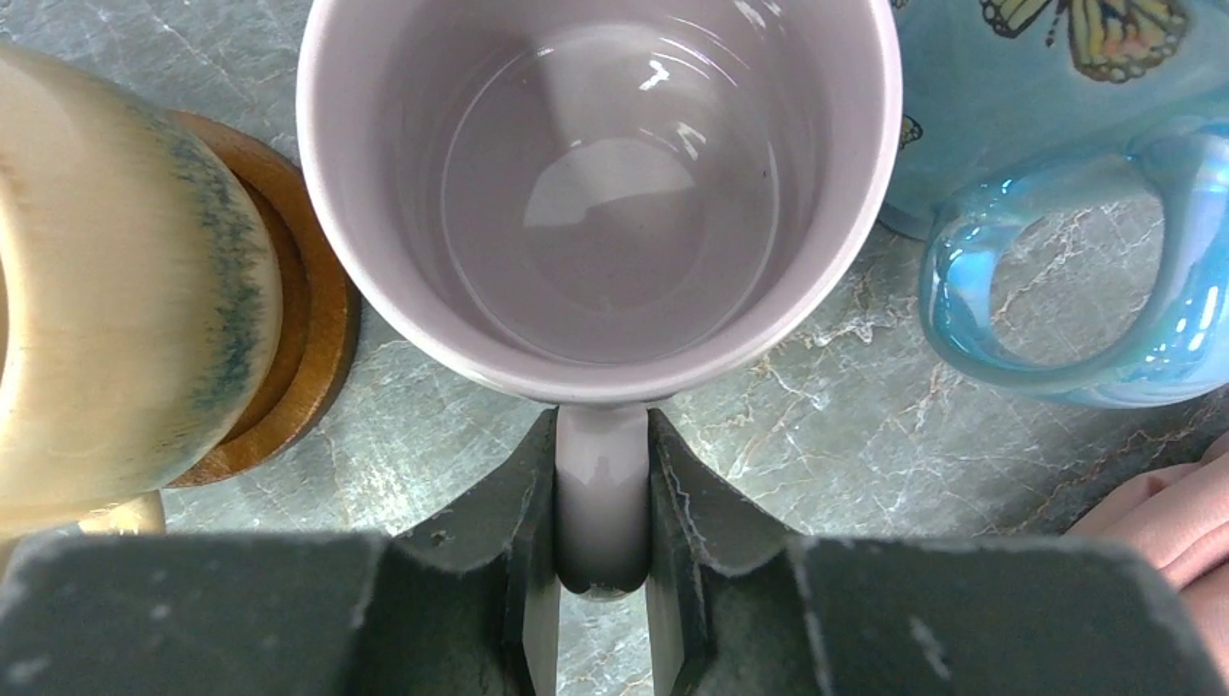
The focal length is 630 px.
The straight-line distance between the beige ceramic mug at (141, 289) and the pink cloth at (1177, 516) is 0.25 m.
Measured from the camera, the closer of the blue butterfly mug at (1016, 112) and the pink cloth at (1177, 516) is the blue butterfly mug.
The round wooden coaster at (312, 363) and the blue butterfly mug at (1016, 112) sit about 0.18 m from each other.
